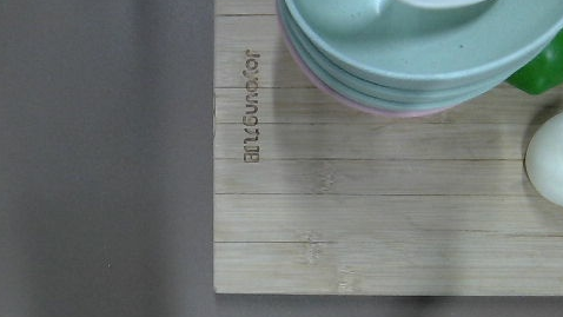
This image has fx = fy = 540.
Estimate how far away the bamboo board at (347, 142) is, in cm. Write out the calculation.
Real size ≈ 19.5 cm
Edges: (215, 141), (525, 144)
Size in the image = √((525 - 215)² + (144 - 141)²) = 310 px
Distance = focal length × real size / size in the image = 540 × 19.5 / 310 = 34.0 cm
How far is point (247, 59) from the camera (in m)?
0.344
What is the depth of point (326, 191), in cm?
34.6
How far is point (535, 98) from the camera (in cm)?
33.9
